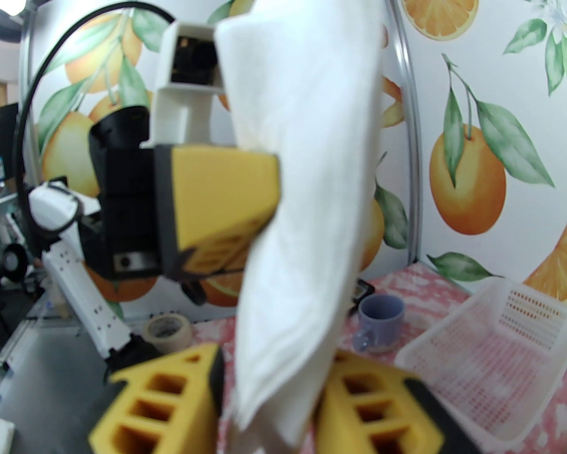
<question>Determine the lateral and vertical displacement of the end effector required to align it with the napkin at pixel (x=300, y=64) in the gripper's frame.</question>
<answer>Aligning the claw with the napkin at pixel (x=300, y=64) in the end effector's frame takes 0.006 m to the right and 0.087 m up.</answer>
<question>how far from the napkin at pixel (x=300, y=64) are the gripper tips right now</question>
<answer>Measured from the fingertips, the napkin at pixel (x=300, y=64) is 0.089 m away.</answer>
